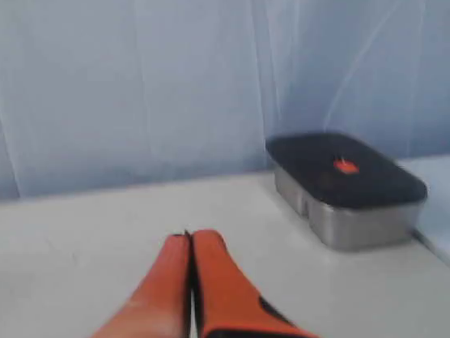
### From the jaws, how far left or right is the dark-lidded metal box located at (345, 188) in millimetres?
Right: 200 mm.

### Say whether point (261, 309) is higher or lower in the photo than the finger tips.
Lower.

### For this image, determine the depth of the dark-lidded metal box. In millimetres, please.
510 mm.

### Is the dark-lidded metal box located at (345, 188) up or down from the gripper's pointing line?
Down.

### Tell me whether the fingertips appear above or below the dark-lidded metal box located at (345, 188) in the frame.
Below.

